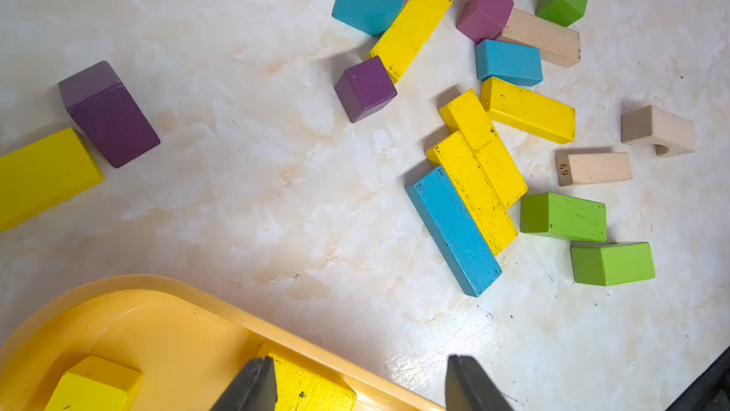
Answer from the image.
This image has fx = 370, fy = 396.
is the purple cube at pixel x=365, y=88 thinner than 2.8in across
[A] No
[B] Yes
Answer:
[B] Yes
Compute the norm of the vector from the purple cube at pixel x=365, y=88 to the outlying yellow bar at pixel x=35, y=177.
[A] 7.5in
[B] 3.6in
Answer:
[A] 7.5in
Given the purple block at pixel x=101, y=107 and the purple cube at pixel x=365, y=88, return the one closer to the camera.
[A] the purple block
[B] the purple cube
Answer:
[A] the purple block
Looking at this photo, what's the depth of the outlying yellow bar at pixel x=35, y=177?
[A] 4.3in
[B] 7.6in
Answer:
[B] 7.6in
